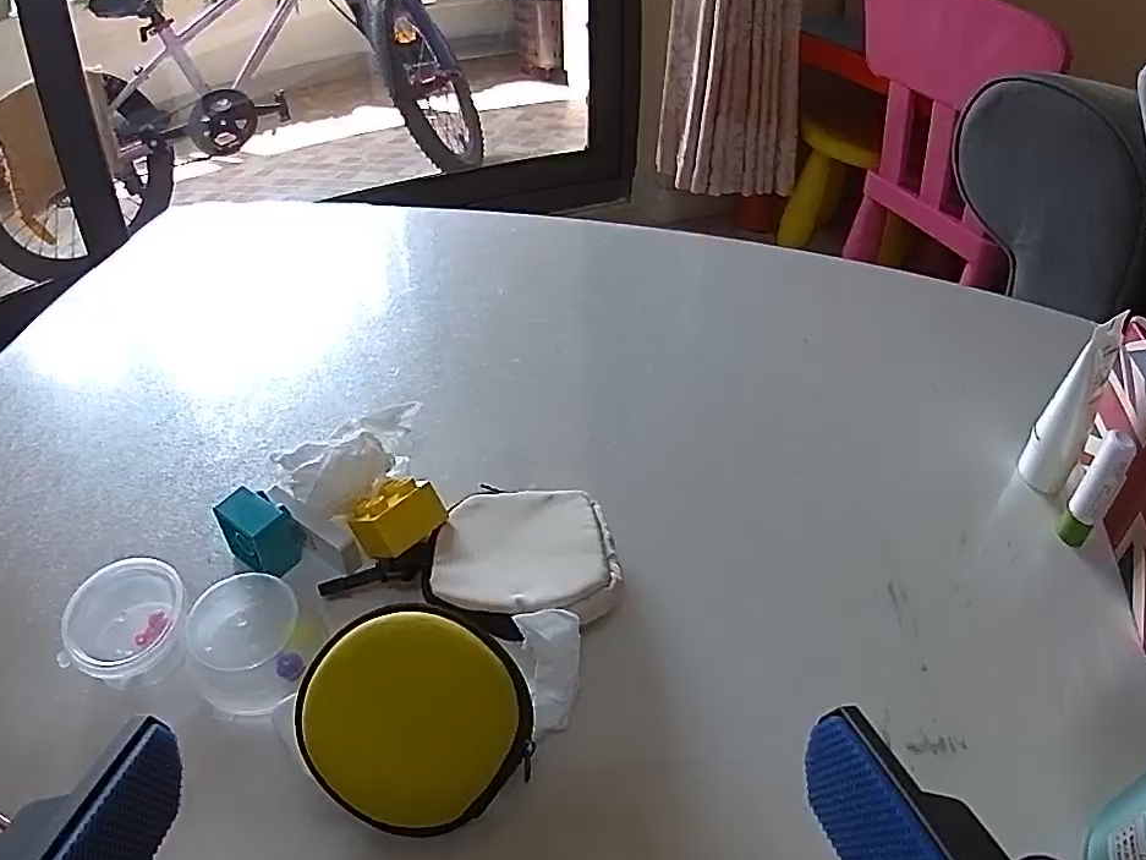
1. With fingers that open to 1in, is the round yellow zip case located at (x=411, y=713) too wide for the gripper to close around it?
yes
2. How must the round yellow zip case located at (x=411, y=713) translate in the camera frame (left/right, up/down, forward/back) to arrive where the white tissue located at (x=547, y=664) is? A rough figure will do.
2in to the right; 0in up; 1in forward
